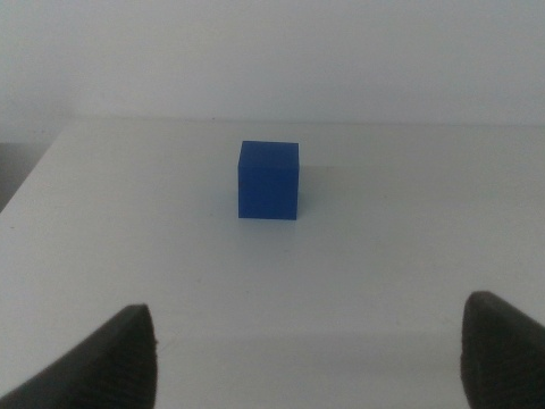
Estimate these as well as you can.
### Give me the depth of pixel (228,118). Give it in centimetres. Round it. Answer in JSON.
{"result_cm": 62}

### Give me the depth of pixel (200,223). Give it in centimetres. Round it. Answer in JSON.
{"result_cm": 44}

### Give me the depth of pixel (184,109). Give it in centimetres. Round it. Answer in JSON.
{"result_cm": 61}

